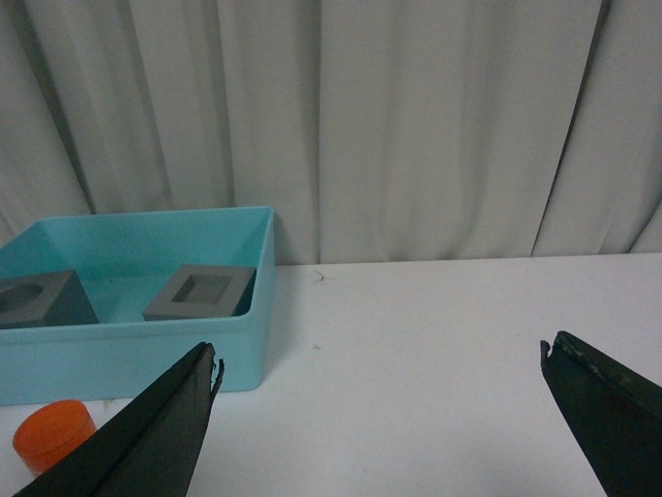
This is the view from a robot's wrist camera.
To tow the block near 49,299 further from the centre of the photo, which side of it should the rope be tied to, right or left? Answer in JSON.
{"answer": "left"}
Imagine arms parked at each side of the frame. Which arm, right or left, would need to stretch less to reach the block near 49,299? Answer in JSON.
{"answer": "left"}
